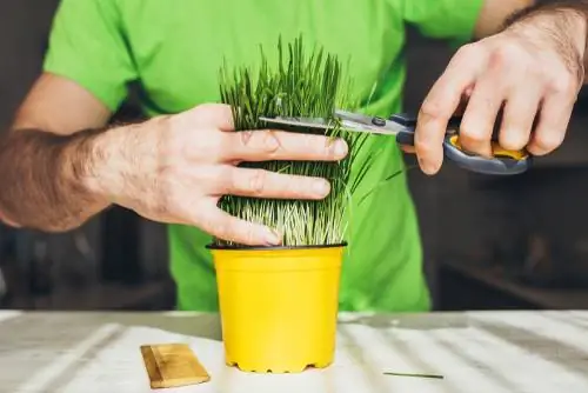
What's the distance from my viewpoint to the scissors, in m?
0.949 m.
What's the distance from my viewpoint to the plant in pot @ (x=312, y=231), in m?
0.906 m.
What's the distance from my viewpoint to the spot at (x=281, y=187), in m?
0.888 m.
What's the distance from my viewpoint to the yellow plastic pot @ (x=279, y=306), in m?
0.875 m.
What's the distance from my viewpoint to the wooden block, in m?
0.887 m.
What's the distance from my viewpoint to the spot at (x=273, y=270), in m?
0.872 m.
